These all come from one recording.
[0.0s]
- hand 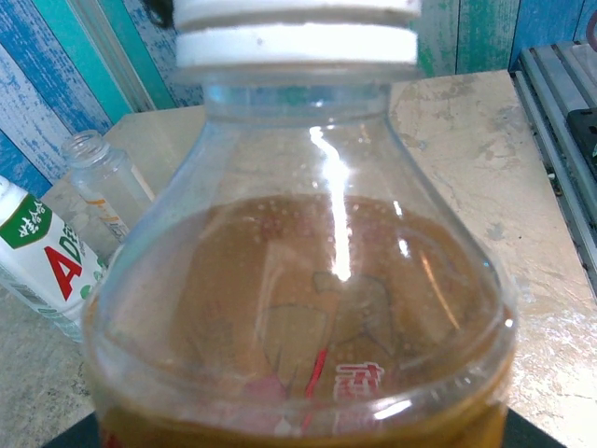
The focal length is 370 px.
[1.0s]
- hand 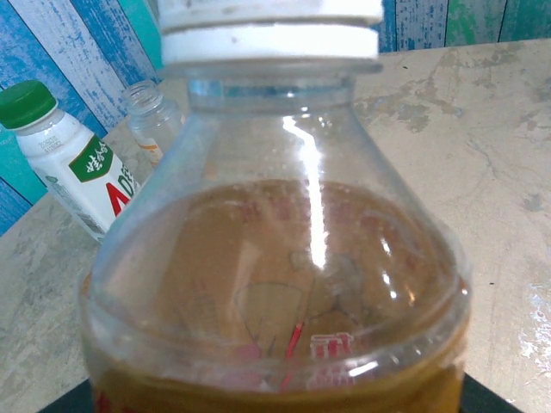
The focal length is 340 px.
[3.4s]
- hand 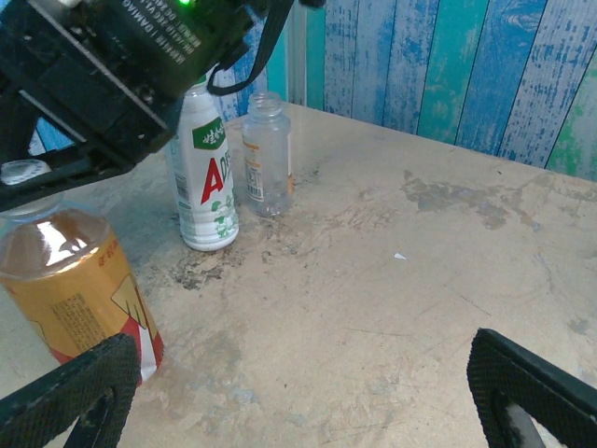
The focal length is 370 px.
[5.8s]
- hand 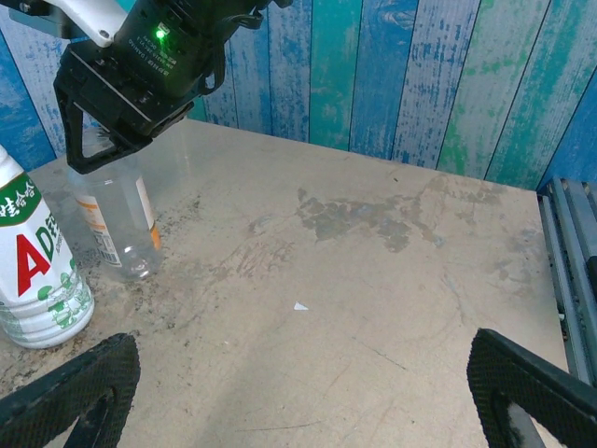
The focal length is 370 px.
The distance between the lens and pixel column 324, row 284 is 37.5 centimetres.
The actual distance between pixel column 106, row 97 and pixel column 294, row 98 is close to 48.7 centimetres.
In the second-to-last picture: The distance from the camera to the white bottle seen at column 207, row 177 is 36.4 centimetres.
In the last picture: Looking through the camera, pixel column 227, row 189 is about 51.4 centimetres away.
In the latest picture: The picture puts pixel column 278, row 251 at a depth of 41.5 centimetres.
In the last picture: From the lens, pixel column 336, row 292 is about 36.7 centimetres away.
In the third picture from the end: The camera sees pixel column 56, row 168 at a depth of 26.1 centimetres.
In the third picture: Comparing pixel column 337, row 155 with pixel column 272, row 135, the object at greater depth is pixel column 337, row 155.
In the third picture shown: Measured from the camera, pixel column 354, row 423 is 26.4 centimetres away.
